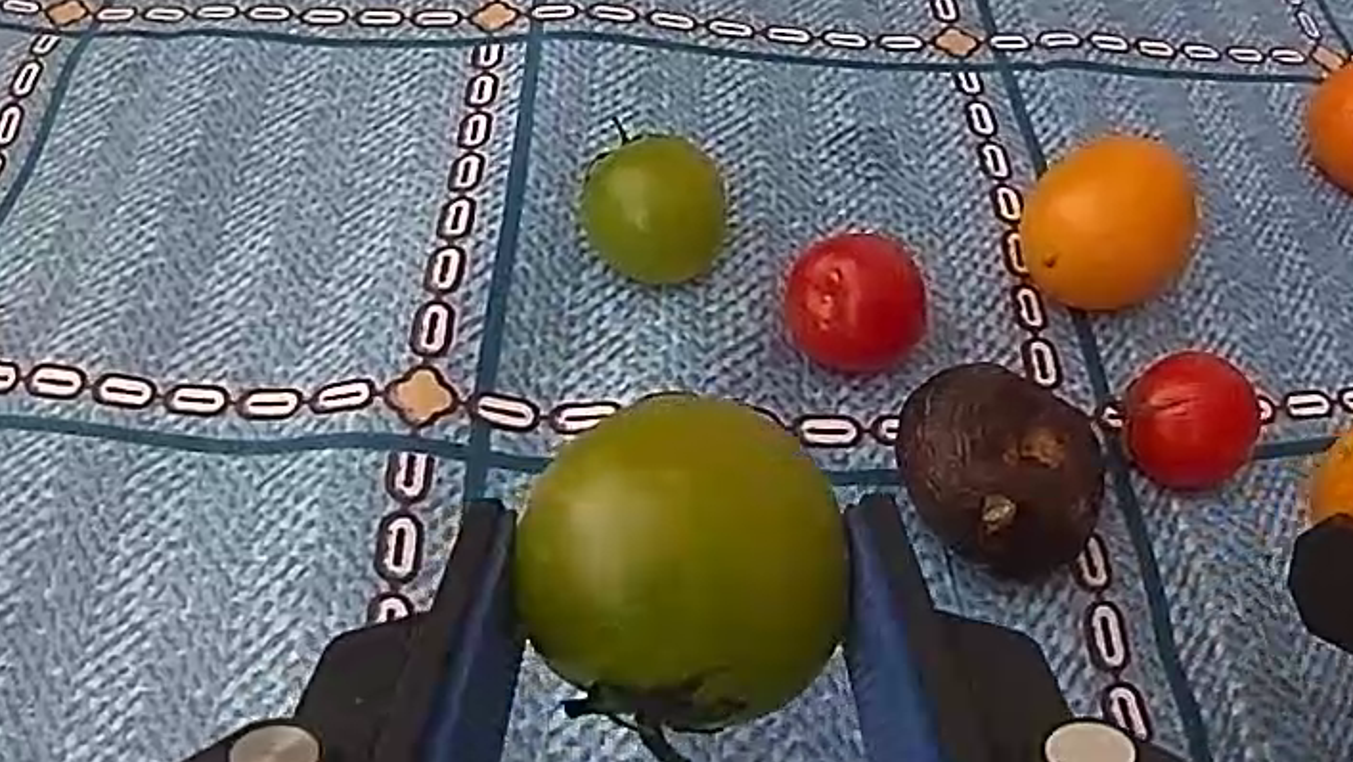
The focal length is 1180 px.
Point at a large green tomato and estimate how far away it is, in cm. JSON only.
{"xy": [682, 560], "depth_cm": 10.5}
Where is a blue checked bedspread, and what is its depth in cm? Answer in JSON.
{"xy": [159, 192], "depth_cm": 25.8}
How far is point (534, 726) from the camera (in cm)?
17.6
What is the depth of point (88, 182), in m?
0.26
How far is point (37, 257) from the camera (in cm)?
24.1
